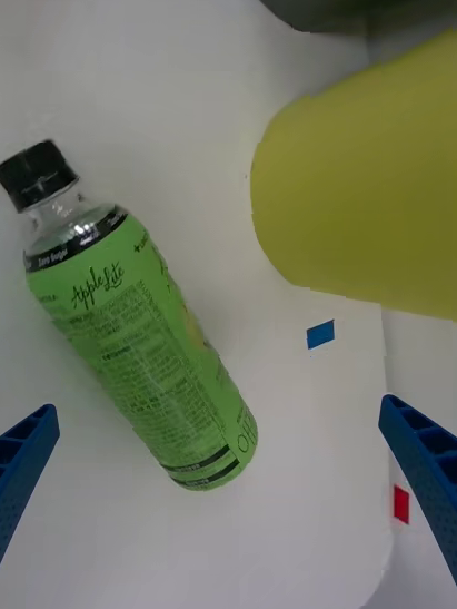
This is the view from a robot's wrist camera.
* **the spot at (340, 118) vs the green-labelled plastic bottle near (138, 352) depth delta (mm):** 46
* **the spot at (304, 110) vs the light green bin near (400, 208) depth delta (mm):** 68
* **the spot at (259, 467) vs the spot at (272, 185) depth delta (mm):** 64
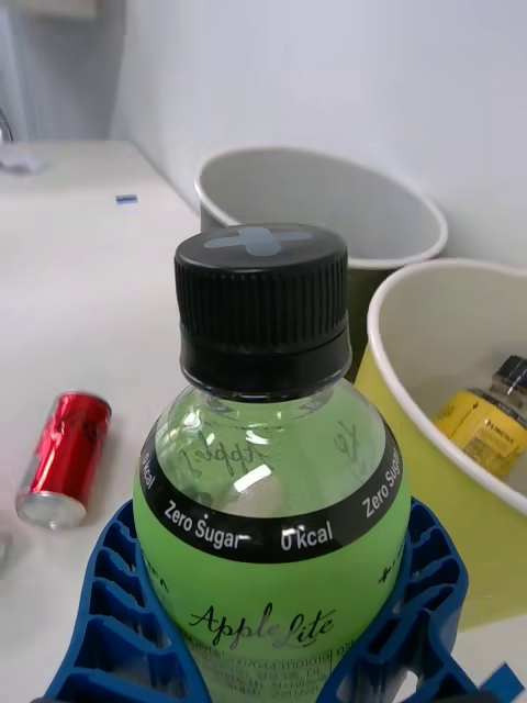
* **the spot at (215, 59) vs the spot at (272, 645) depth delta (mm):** 512
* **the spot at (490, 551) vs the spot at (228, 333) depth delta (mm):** 117
